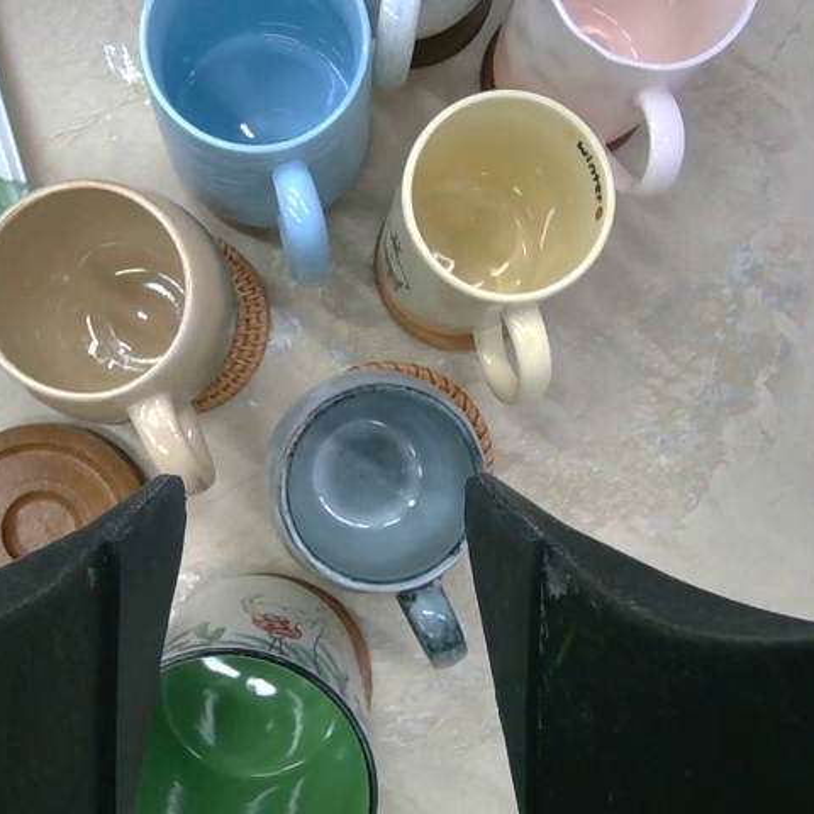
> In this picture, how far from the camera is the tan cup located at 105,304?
The tan cup located at 105,304 lies at roughly 33.1 cm from the camera.
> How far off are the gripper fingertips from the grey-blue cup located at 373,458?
Measured from the fingertips, the grey-blue cup located at 373,458 is 18.5 cm away.
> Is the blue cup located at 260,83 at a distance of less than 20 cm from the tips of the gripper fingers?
no
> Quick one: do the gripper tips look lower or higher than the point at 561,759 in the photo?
The gripper tips are higher in the photo.
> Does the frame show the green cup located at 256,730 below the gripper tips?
Yes.
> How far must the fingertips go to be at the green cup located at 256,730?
Right now, the green cup located at 256,730 is 22.4 cm from the gripper tips.
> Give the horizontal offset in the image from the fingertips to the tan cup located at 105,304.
The left/right gap between the gripper fingers and the tan cup located at 105,304 measures 11.0 cm to the left.
